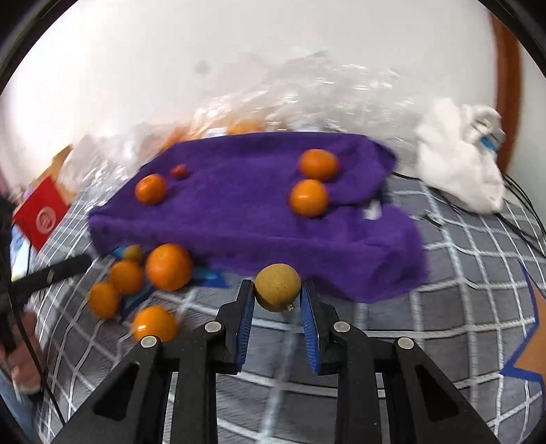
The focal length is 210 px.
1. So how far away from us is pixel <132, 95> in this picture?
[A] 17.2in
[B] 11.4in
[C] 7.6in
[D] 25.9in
[A]
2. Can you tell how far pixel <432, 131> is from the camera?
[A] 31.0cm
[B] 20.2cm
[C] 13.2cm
[B]
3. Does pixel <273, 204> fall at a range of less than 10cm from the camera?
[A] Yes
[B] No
[B]
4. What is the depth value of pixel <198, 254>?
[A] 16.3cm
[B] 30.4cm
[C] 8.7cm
[A]
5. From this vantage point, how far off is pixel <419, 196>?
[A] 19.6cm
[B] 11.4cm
[A]
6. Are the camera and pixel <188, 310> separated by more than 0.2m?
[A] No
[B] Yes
[A]
